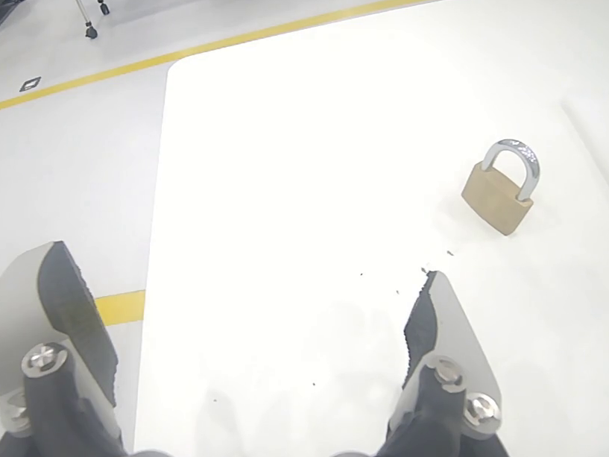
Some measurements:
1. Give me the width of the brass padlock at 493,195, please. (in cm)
4.2 centimetres
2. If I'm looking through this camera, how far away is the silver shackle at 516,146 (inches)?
8.2 inches
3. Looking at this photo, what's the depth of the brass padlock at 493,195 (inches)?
9.4 inches
